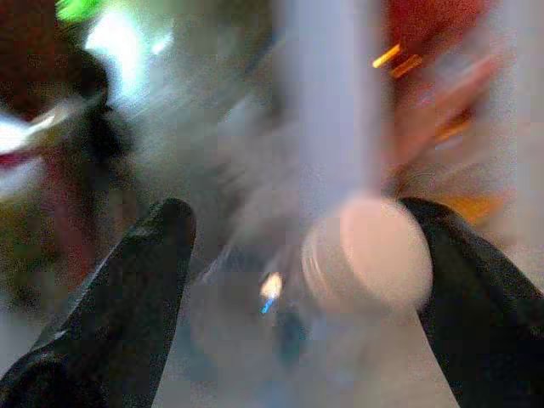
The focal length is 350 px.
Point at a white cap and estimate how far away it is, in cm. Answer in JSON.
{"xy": [365, 255], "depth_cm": 7.3}
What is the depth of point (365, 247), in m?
0.073
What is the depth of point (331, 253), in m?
0.074
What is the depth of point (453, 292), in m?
0.075
